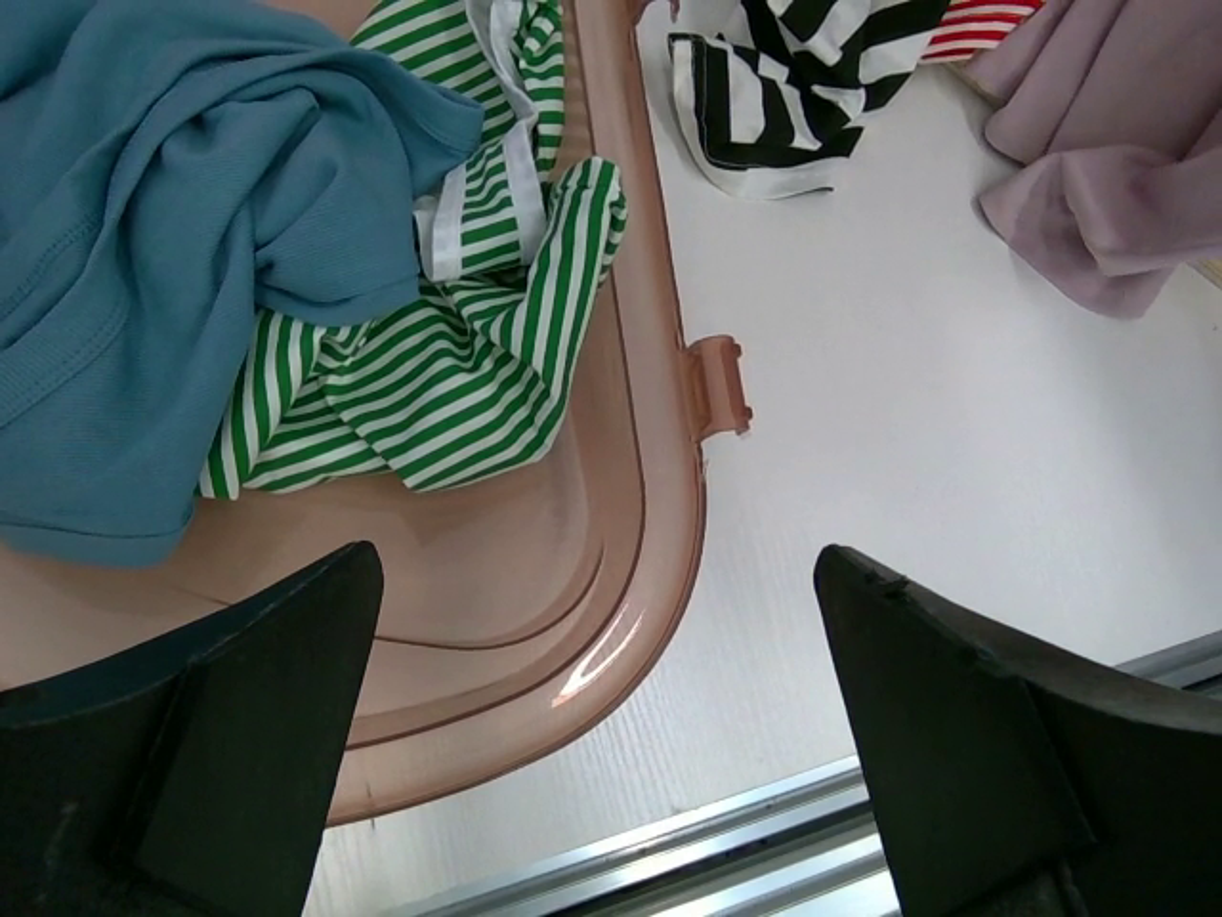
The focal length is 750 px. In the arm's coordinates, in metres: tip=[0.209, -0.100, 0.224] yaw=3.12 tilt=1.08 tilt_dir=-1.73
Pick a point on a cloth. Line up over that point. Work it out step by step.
Cloth: pixel (210, 161)
Where the gripper would land: (503, 589)
Offset right in the image ~ -0.122 m
Offset up in the image ~ 0.153 m
Image right, in the arm's axes = (cos(yaw), sin(yaw)) = (cos(3.12), sin(3.12)) = (-1.000, 0.022)
Image up, in the arm's axes = (-sin(yaw), cos(yaw)) = (-0.022, -1.000)
Move = offset right * image right + offset up * image up = -0.122 * (-1.000, 0.022) + 0.153 * (-0.022, -1.000) = (0.119, -0.156) m
Target = tip + move = (0.209, -0.100) + (0.119, -0.156) = (0.328, -0.256) m
Length of the move = sqrt(0.119**2 + (-0.156)**2) = 0.196 m
Lined up before the move (within 0.02 m)? 0.196 >= 0.02, so no
